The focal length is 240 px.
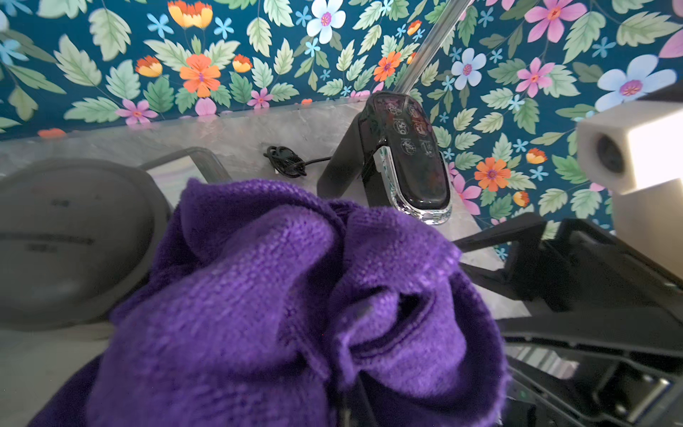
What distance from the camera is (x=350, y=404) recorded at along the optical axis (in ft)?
0.20

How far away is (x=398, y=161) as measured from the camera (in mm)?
304

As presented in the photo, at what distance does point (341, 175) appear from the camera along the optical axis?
407 millimetres

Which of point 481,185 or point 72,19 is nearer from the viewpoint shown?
point 72,19

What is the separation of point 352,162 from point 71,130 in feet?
1.64

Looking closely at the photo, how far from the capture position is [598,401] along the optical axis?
0.365ft

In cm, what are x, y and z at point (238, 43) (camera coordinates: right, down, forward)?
(-17.0, -29.7, 44.2)

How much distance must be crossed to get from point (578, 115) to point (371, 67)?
1.555 feet

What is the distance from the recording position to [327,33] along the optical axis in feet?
1.68

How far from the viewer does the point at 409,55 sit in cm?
69.3

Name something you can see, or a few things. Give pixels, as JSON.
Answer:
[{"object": "cloth", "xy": [295, 295]}]

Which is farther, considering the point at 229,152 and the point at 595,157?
the point at 229,152

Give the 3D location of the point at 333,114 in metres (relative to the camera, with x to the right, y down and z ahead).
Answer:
(0.008, -0.259, 0.656)

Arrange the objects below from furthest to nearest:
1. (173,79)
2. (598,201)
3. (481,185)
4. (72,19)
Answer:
(481,185), (598,201), (173,79), (72,19)

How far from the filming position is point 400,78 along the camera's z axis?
2.475 ft

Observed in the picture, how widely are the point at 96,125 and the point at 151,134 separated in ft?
0.28

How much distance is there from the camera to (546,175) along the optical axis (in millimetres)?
566

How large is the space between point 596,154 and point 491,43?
0.65m
